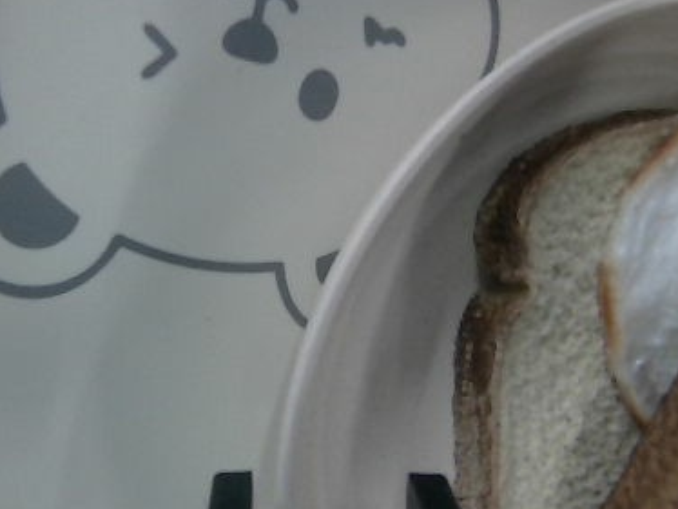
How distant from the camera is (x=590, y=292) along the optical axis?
190mm

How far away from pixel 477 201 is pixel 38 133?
95 millimetres

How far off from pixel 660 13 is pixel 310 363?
0.343ft

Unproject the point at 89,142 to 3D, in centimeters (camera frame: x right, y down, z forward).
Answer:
(-4.7, -2.1, 15.6)

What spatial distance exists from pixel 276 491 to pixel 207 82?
0.276ft

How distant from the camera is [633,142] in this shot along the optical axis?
187 mm

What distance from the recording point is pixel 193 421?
179 millimetres

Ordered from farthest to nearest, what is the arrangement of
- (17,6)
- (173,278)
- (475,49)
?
1. (475,49)
2. (173,278)
3. (17,6)

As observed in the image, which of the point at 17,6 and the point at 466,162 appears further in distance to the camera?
the point at 466,162

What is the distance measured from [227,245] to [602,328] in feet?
0.277

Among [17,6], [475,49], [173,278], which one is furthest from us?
[475,49]

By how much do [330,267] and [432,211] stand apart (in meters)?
0.025

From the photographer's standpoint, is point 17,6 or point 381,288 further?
point 381,288

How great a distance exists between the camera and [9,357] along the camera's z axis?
0.158 m

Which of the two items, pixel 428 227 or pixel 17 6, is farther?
pixel 428 227

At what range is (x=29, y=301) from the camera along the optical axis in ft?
0.518

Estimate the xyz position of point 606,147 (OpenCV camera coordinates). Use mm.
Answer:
(57, -23, 186)

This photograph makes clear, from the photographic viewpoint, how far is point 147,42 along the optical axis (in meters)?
0.157

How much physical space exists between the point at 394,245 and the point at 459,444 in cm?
4.8

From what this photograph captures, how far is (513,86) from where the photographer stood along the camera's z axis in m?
0.178

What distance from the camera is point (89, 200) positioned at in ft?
0.521

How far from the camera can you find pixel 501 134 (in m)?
0.185

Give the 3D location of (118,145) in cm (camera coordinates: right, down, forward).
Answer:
(-4.3, -2.1, 15.9)
